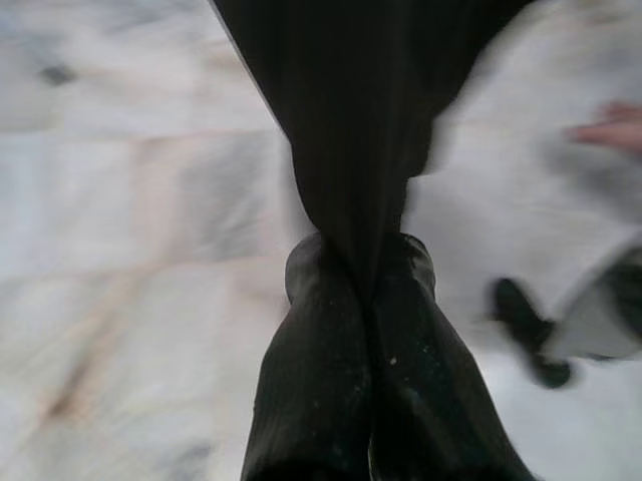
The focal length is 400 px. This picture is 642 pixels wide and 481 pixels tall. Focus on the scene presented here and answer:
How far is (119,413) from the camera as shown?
25.59 inches

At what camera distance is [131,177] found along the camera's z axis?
0.755 metres

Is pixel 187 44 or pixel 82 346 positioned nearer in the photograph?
pixel 82 346

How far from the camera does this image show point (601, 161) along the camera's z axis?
789 mm

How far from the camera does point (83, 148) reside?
766 mm

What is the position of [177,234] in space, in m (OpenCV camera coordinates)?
(-0.267, -0.012, 0.733)

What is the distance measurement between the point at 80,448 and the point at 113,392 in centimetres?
9.4

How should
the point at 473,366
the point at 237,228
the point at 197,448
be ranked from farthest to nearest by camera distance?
the point at 237,228, the point at 197,448, the point at 473,366

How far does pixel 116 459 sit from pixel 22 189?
0.521 m

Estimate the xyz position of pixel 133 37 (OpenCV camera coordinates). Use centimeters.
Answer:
(-38.5, -41.5, 81.0)

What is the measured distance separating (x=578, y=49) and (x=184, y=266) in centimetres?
88.9

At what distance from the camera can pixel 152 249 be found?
0.730 metres

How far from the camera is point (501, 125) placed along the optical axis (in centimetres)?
78.8

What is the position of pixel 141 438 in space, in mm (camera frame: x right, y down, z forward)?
(-290, 314, 638)

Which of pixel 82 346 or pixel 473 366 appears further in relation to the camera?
pixel 82 346

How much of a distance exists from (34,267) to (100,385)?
0.853ft

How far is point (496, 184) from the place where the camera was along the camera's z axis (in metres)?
0.773

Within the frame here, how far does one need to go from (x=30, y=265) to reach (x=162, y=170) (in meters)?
0.295

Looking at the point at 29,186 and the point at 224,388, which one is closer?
the point at 224,388

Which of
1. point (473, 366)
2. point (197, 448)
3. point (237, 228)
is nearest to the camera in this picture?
point (473, 366)

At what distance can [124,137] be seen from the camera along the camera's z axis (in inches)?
30.25

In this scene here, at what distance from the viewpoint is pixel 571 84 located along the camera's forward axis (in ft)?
2.640

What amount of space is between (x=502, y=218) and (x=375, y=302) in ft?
2.534
